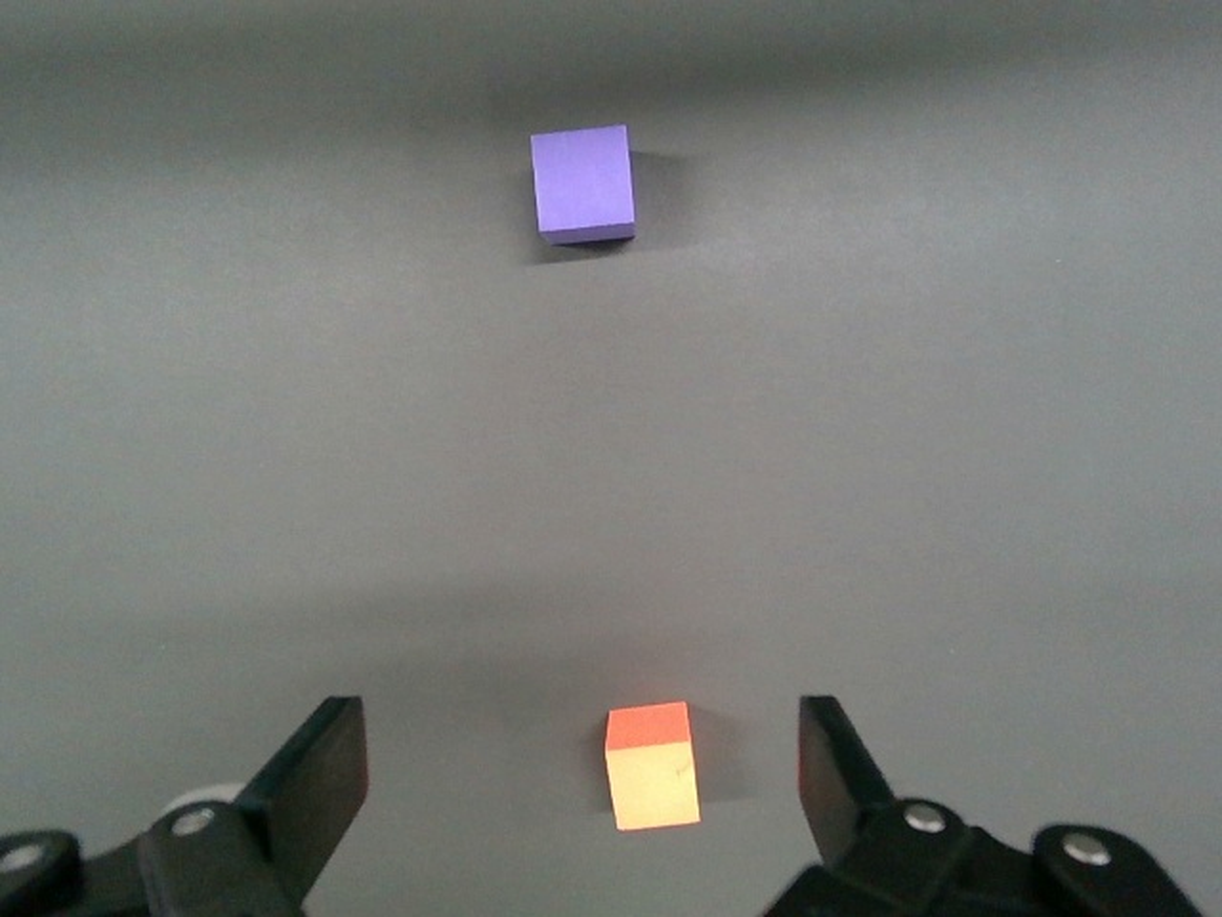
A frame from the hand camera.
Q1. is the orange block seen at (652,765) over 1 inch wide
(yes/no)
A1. Yes.

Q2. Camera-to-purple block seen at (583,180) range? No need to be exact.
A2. I'd say 18 inches.

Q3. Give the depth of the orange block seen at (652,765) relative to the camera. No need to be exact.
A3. About 20 inches.

